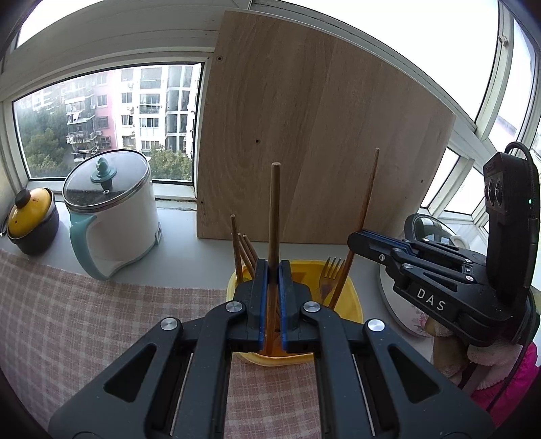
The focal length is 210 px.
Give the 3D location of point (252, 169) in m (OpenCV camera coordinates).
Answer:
(-0.032, -0.073, 0.338)

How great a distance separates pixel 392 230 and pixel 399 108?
1.062 ft

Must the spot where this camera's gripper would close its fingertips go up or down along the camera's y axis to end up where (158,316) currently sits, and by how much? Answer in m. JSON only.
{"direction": "down", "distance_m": 0.127}

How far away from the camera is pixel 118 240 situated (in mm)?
258

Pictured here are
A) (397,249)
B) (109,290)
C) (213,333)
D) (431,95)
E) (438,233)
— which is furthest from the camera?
(438,233)

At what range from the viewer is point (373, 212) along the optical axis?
17.40 inches

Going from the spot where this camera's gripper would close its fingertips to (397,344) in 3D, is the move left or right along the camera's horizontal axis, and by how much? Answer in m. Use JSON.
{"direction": "right", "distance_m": 0.045}

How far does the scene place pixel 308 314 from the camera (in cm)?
7.4

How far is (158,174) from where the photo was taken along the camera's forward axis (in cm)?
44.8

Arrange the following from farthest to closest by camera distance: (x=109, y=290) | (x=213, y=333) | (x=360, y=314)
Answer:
(x=109, y=290) → (x=360, y=314) → (x=213, y=333)

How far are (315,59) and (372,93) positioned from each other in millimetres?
119

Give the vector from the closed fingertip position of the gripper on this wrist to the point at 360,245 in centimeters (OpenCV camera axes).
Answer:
(7.5, -0.8, 3.2)

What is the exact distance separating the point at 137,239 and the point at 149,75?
0.31 meters

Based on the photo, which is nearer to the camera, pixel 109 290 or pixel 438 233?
pixel 109 290

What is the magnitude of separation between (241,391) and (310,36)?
0.52 m

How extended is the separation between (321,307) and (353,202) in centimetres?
37.3

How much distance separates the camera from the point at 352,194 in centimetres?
40.1

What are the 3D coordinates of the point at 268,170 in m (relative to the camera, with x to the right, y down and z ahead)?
(-0.004, -0.072, 0.345)

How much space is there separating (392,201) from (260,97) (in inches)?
14.60

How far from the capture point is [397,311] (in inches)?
12.46

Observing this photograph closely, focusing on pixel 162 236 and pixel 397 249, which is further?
pixel 162 236

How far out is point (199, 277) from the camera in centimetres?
33.8

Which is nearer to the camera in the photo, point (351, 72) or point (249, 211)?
point (351, 72)

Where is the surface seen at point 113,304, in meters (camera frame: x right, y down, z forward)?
(-0.259, 0.149, 0.245)

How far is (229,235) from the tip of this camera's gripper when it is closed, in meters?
0.29

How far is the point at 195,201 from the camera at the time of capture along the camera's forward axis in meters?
0.47

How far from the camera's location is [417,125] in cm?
33.0
